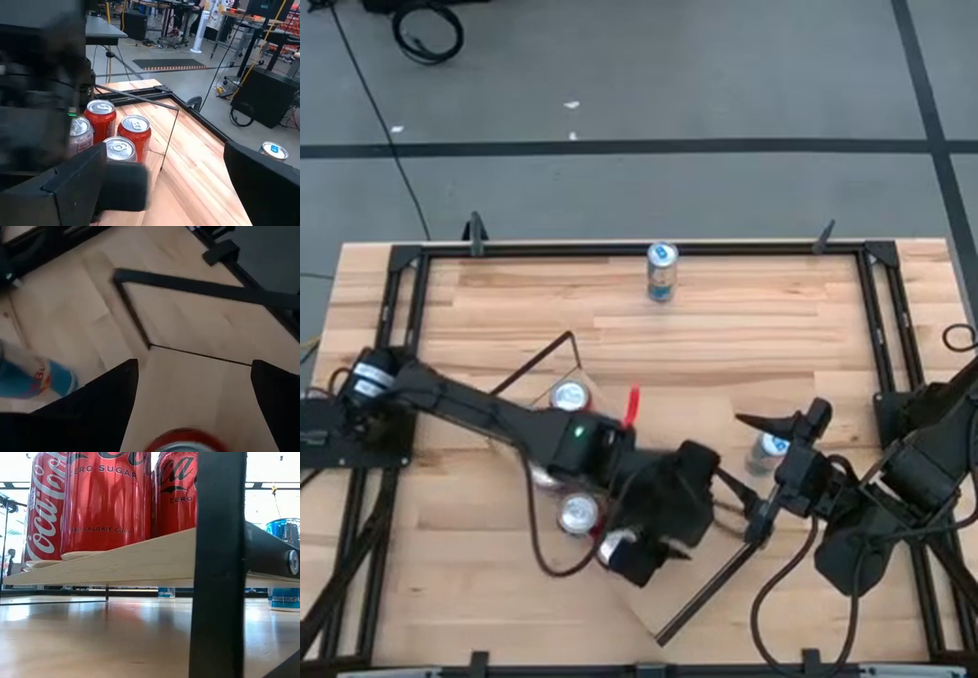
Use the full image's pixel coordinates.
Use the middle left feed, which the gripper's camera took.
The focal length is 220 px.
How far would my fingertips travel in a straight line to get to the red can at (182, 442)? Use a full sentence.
From the end effector fingertips to the red can at (182, 442) it is 4.0 centimeters.
